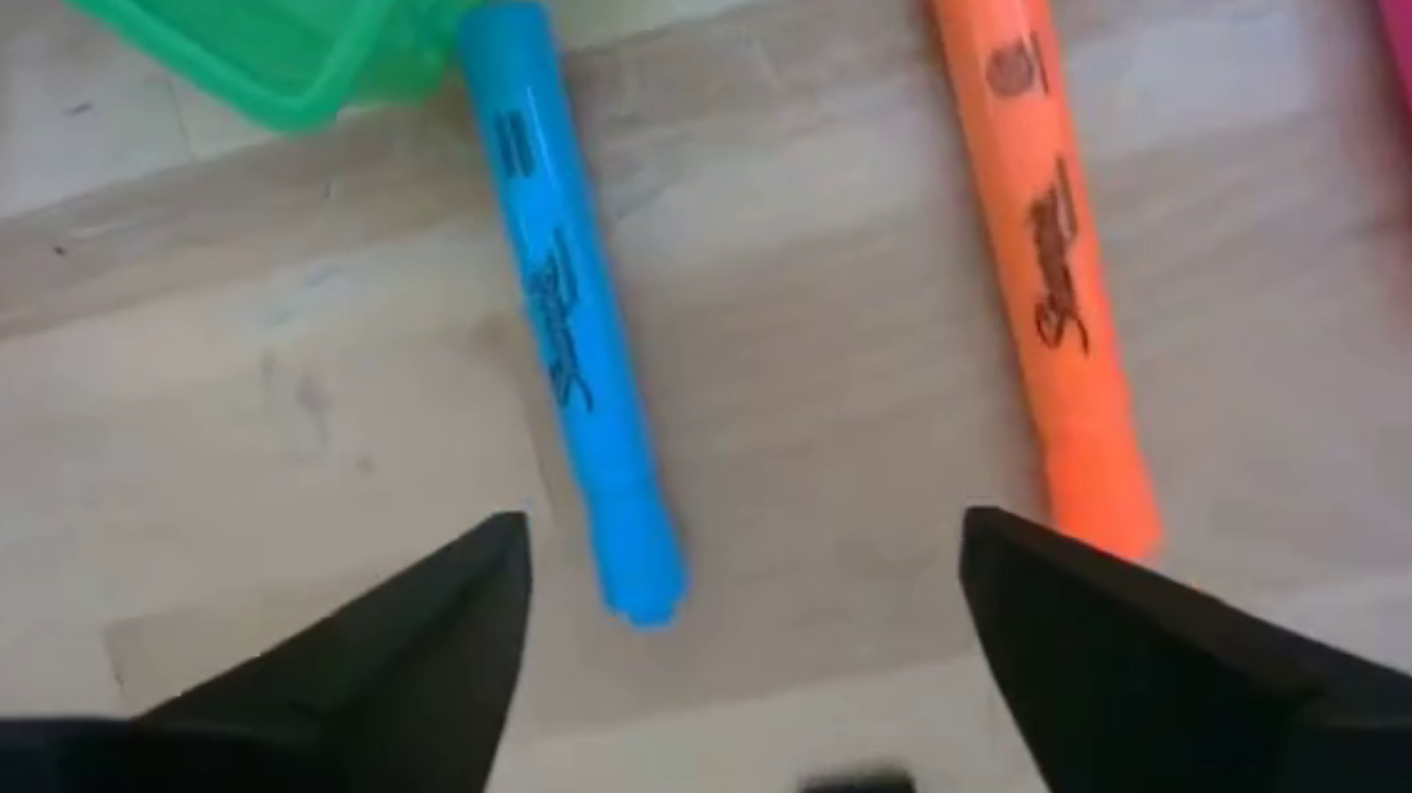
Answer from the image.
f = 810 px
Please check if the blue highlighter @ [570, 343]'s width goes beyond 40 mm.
No

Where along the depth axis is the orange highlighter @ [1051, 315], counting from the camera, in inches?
5.8 in

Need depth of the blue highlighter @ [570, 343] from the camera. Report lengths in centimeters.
15.7 cm

